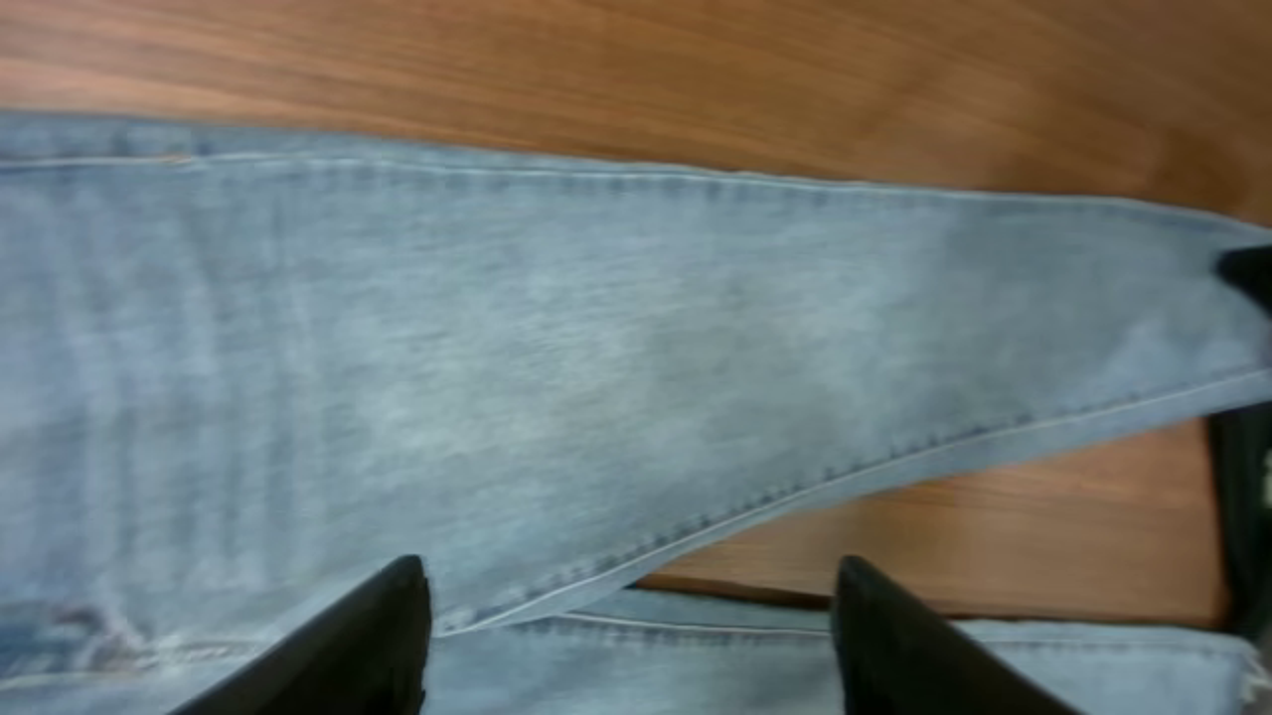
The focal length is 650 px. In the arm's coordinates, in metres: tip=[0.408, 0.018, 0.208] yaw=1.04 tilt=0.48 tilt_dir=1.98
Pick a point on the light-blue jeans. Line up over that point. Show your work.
Light-blue jeans: at (519, 366)
Going straight down, the gripper lands at: (500, 396)
Error right in the picture ≈ 0.009 m
Error up in the picture ≈ 0.014 m
Picture right, in the arm's axes = (cos(yaw), sin(yaw)) = (cos(1.04), sin(1.04)) = (0.506, 0.862)
Picture up, in the arm's axes = (-sin(yaw), cos(yaw)) = (-0.862, 0.506)
Move = error right * picture right + error up * picture up = 0.009 * (0.506, 0.862) + 0.014 * (-0.862, 0.506) = (-0.008, 0.015) m
New position = tip + move = (0.408, 0.018) + (-0.008, 0.015) = (0.400, 0.033) m
Distance to move = sqrt((-0.008)^2 + 0.015^2) = 0.017 m
Lined up to begin with (within 0.02 m)? 0.017 < 0.02, so yes
